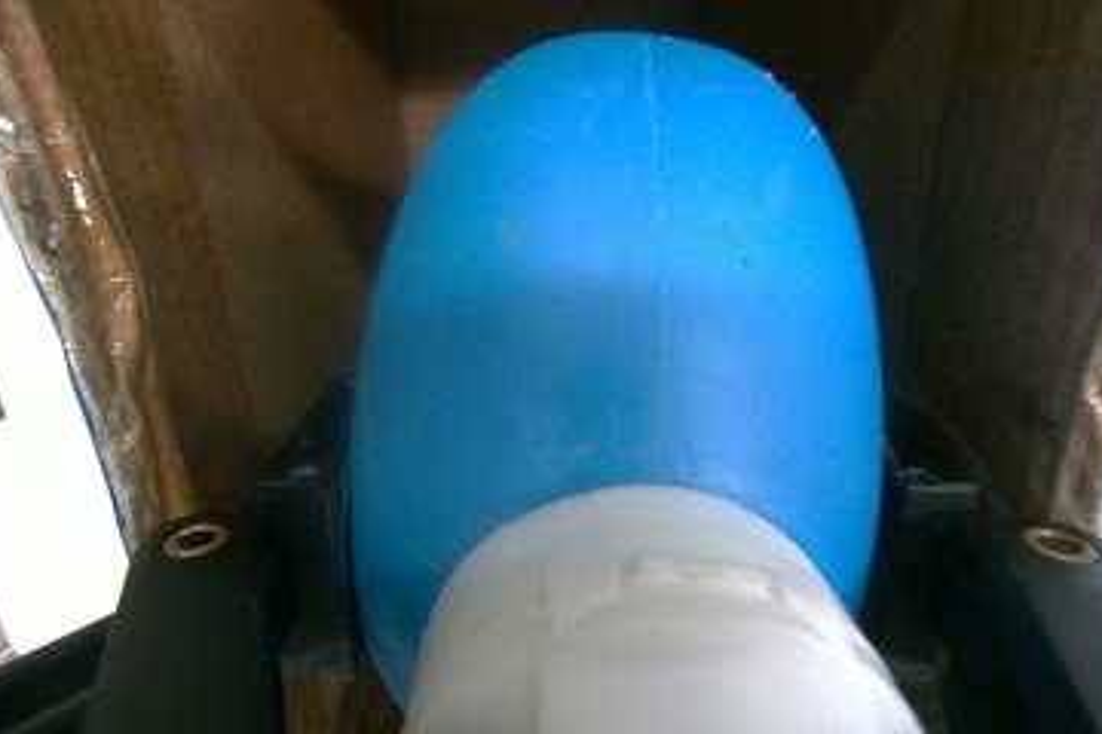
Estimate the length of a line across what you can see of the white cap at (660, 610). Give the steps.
Physical size ≈ 3.4 cm
Edge pixels: (436, 610), (843, 610)
Size in the image = 843 − 436 = 407 px
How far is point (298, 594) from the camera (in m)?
0.074
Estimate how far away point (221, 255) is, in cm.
6.9
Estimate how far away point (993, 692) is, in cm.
6.1
